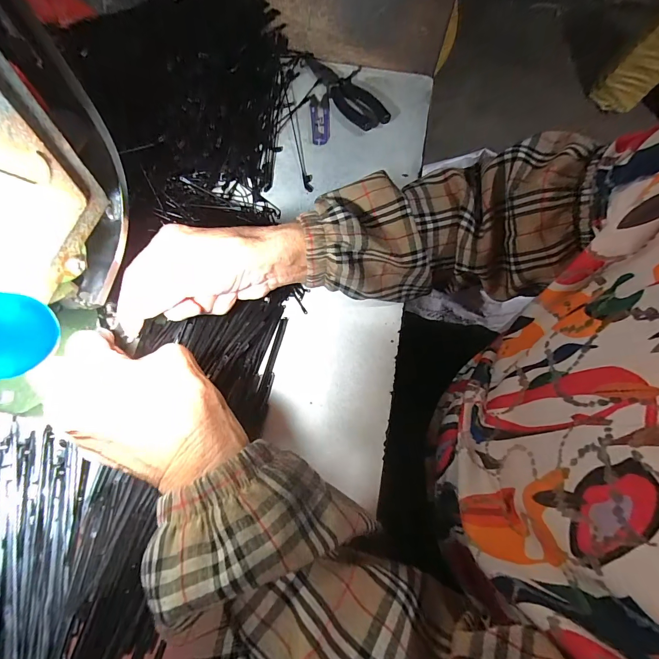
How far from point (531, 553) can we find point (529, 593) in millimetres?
44

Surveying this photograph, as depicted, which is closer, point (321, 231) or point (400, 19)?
point (321, 231)

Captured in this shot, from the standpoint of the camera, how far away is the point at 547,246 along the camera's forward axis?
249mm

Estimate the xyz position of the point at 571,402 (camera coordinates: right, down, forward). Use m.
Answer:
(0.162, 0.049, 0.235)

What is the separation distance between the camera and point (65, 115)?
0.616 ft

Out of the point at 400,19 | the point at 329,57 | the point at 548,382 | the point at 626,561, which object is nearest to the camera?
the point at 626,561

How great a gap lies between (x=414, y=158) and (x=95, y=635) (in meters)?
0.523

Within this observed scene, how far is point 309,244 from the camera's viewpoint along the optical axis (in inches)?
10.30

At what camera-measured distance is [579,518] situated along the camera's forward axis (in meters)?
0.198

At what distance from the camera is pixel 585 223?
0.240m

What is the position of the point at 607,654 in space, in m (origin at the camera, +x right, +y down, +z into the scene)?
(0.122, 0.143, 0.157)

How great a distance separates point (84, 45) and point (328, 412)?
17.79 inches

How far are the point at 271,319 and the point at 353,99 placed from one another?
342 mm

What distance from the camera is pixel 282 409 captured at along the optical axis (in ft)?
0.968

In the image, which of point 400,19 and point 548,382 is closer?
point 548,382

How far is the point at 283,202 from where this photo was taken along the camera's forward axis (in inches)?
15.24

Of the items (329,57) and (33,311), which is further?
(329,57)

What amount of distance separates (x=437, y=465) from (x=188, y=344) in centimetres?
26.5

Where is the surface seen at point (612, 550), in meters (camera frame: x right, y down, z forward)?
(0.137, 0.108, 0.173)

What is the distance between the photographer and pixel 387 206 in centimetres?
27.3

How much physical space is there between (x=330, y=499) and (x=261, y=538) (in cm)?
4.5

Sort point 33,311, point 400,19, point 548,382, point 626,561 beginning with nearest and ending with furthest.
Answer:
point 33,311 → point 626,561 → point 548,382 → point 400,19

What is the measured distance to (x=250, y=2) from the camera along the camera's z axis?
452mm
